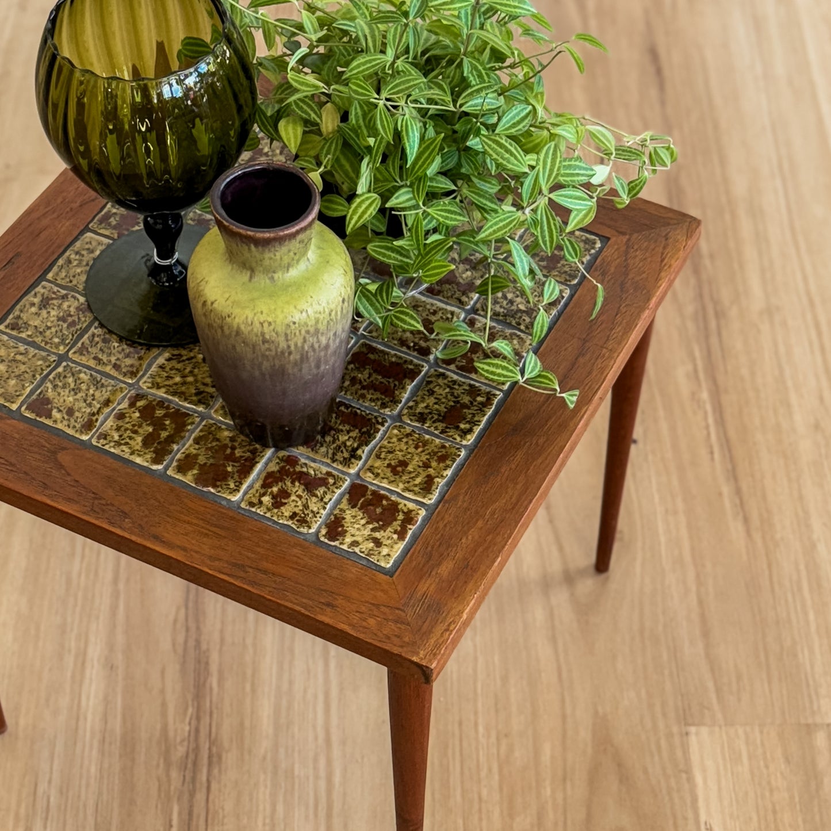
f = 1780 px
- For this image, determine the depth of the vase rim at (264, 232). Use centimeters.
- Roughly 95.4cm.
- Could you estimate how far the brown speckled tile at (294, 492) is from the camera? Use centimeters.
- 107.1cm or so.
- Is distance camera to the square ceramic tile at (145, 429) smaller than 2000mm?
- yes
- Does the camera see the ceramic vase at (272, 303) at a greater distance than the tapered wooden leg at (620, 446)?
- no
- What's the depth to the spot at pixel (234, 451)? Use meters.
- I'd estimate 1.091m.
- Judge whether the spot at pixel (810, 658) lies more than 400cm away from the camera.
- no
